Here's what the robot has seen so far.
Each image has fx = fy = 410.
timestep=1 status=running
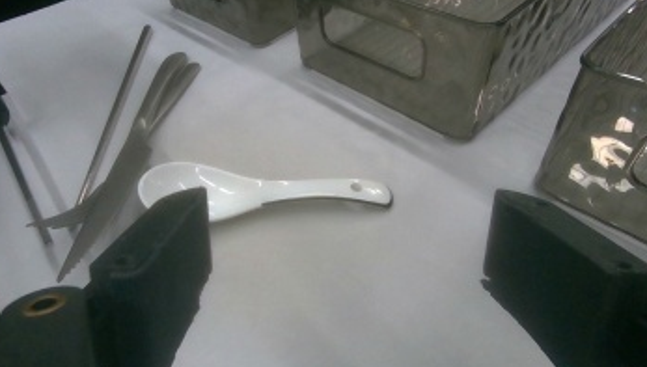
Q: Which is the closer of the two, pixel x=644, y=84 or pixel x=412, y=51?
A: pixel x=644, y=84
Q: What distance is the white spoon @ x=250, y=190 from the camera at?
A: around 23.1 centimetres
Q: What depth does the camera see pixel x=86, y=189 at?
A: around 25.0 centimetres
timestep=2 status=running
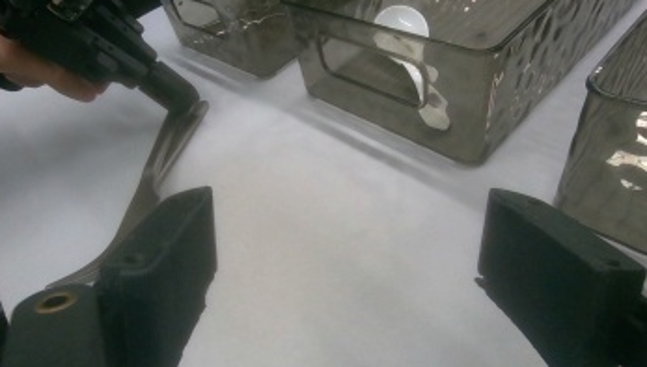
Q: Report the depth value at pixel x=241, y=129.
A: around 30.6 centimetres
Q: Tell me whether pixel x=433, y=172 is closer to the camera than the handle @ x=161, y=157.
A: yes
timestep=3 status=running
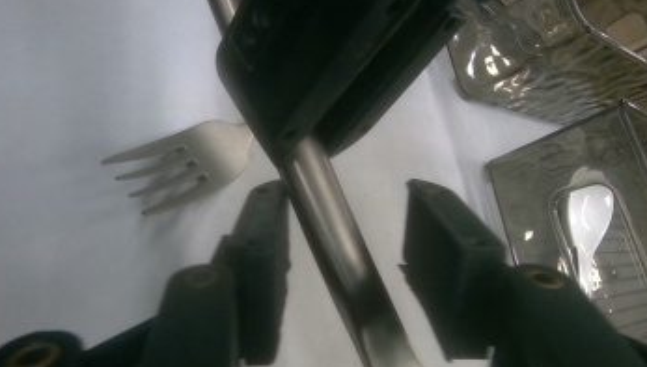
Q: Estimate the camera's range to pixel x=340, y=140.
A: around 8.9 centimetres
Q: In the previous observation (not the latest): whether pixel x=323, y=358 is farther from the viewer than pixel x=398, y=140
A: no
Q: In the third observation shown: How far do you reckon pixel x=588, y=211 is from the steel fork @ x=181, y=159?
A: around 19.2 centimetres
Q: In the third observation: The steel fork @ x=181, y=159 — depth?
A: around 13.6 centimetres
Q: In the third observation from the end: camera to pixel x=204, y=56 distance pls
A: around 34.5 centimetres
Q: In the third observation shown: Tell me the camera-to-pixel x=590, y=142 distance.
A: around 20.5 centimetres
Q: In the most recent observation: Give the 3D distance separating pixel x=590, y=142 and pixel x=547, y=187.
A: around 3.0 centimetres
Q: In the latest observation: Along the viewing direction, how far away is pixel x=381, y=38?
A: around 6.4 centimetres
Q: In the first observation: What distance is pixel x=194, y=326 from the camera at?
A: around 18.5 centimetres
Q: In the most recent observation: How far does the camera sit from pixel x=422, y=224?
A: around 8.8 centimetres
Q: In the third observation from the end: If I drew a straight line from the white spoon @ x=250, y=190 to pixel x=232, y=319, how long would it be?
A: around 7.4 centimetres
